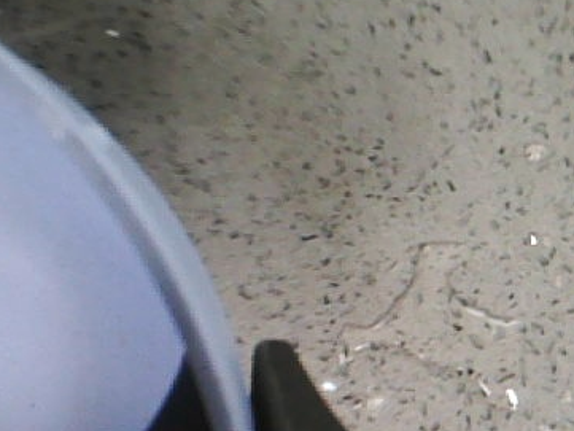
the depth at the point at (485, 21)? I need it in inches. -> Its depth is about 7.8 in.
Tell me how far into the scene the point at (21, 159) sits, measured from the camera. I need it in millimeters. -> 133 mm or so.
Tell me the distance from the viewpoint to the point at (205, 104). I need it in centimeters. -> I'd estimate 20.1 cm.
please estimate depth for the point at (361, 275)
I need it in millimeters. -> I'd estimate 201 mm.
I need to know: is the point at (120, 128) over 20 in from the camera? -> No.
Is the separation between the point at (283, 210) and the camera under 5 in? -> No.
